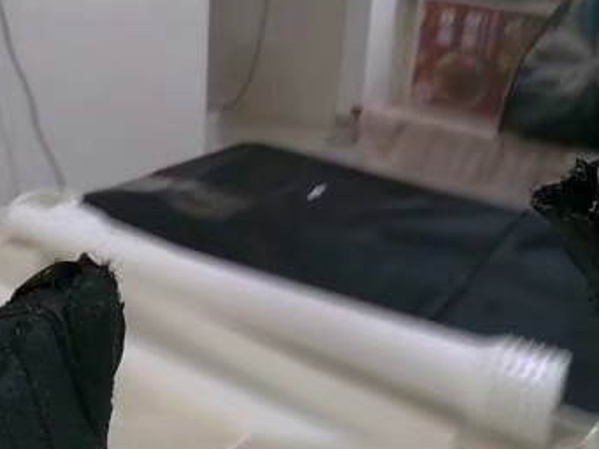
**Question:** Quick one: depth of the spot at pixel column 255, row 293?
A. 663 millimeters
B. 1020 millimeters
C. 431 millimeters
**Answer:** C

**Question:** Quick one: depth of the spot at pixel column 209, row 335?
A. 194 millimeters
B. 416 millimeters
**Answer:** B

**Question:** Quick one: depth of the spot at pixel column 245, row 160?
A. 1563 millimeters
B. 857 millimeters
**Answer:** B

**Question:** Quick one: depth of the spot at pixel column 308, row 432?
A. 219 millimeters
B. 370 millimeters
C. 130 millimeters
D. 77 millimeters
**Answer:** B

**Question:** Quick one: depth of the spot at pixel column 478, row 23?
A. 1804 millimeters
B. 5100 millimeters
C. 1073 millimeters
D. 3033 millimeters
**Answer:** C

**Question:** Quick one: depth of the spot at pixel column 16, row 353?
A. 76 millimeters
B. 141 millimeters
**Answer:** A

